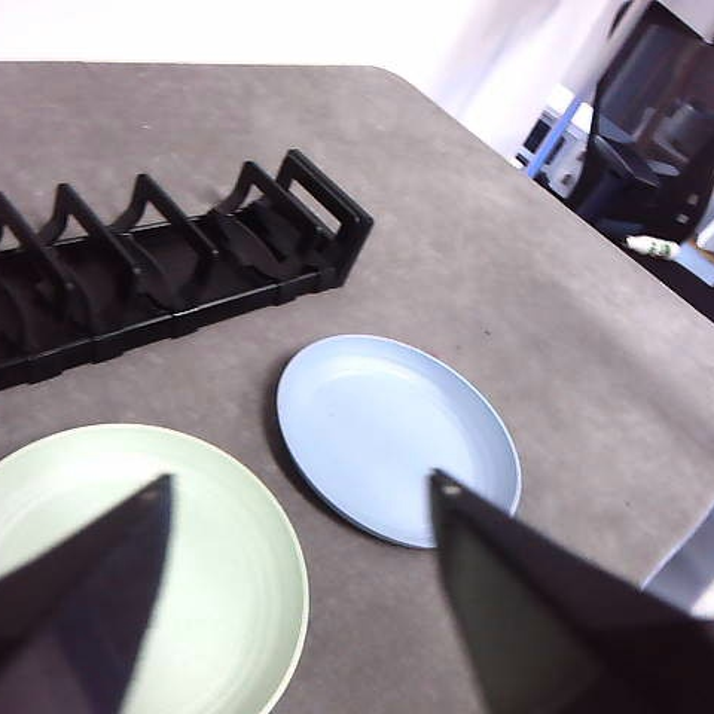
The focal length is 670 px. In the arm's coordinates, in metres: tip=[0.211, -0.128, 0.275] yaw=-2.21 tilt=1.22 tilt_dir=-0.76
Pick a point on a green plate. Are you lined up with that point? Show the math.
Green plate: pixel (216, 573)
Spot straight below the gripper: below the image
Offset right in the image: about 0.030 m
Offset up in the image: about 0.133 m
Image right, in the arm's axes = (cos(yaw), sin(yaw)) = (cos(-2.21), sin(-2.21)) = (-0.597, -0.803)
Image up, in the arm's axes = (-sin(yaw), cos(yaw)) = (0.803, -0.597)
Move = offset right * image right + offset up * image up = 0.030 * (-0.597, -0.803) + 0.133 * (0.803, -0.597) = (0.089, -0.103) m
New position = tip + move = (0.211, -0.128) + (0.089, -0.103) = (0.300, -0.231) m
Distance to move = sqrt(0.089^2 + (-0.103)^2) = 0.136 m
Lined up (within 0.02 m)? 0.136 >= 0.02, so no
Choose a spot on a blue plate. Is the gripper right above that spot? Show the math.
Blue plate: pixel (394, 435)
Spot straight below the gripper: below the image
Offset right in the image: about 0.161 m
Offset up in the image: about 0.278 m
Image right, in the arm's axes = (cos(yaw), sin(yaw)) = (cos(-2.21), sin(-2.21)) = (-0.597, -0.803)
Image up, in the arm's axes = (-sin(yaw), cos(yaw)) = (0.803, -0.597)
Move = offset right * image right + offset up * image up = 0.161 * (-0.597, -0.803) + 0.278 * (0.803, -0.597) = (0.127, -0.295) m
New position = tip + move = (0.211, -0.128) + (0.127, -0.295) = (0.338, -0.423) m
Distance to move = sqrt(0.127^2 + (-0.295)^2) = 0.321 m
Lined up (within 0.02 m)? 0.321 >= 0.02, so no
